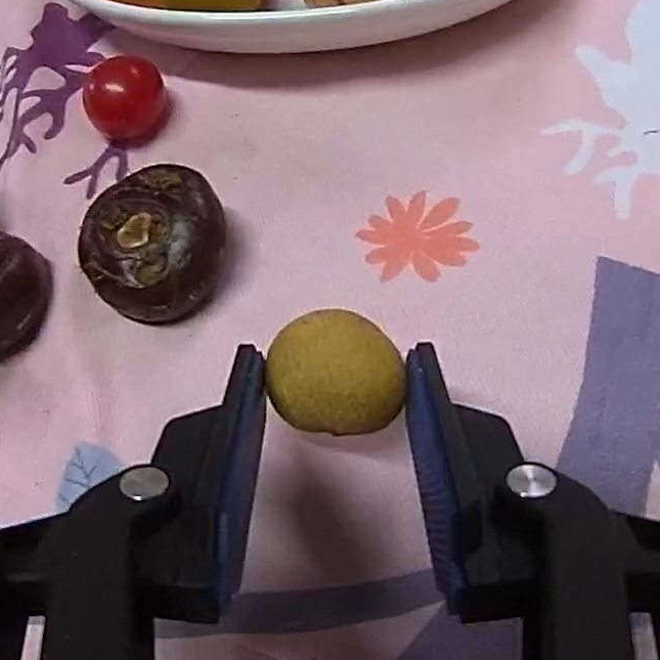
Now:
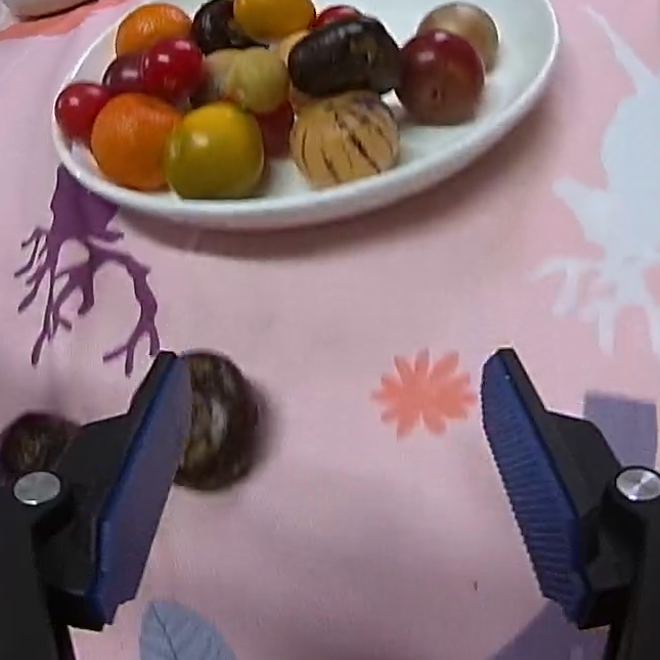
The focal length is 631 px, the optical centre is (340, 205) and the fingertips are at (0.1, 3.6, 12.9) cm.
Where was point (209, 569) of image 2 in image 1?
[149, 413]
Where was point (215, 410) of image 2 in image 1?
[177, 227]
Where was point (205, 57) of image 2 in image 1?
out of view
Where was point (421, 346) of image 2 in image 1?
[417, 188]
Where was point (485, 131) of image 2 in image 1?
out of view
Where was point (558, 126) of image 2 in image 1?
out of view
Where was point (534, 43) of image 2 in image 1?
out of view
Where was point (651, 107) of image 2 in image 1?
out of view
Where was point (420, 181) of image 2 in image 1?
[431, 15]
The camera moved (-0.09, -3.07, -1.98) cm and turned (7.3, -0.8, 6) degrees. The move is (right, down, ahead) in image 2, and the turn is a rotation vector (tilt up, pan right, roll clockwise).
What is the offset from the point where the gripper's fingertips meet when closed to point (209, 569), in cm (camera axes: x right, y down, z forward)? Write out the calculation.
In image 1: (149, 413)
Lens distortion: too large to triangulate
Estimated depth: about 15.7 cm
Right of the camera: about -3.8 cm
Down from the camera: about 10.5 cm
From the fingertips = (right, down, depth) - fingertips = (-3.8, 10.5, 15.7) - (0.1, 3.6, 12.9) = (-3.9, 6.9, 2.8) cm
Would the fingertips close on that exact spot? no
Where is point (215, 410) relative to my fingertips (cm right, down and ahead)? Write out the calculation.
In image 1: (177, 227)
Lens distortion: too large to triangulate
Estimated depth: about 17.6 cm
Right of the camera: about -3.7 cm
Down from the camera: about 6.0 cm
From the fingertips = (right, down, depth) - fingertips = (-3.7, 6.0, 17.6) - (0.1, 3.6, 12.9) = (-3.8, 2.4, 4.7) cm
Would the fingertips close on that exact spot? no
